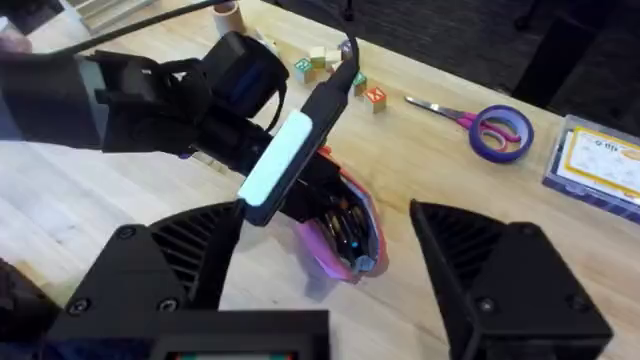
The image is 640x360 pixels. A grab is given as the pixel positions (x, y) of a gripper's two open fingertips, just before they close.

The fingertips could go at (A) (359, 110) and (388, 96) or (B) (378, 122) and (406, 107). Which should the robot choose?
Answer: A

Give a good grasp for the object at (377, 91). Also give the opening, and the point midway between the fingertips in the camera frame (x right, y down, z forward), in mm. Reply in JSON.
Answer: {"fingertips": [[355, 99], [394, 107]], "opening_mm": 73, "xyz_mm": [93, -132, 675]}

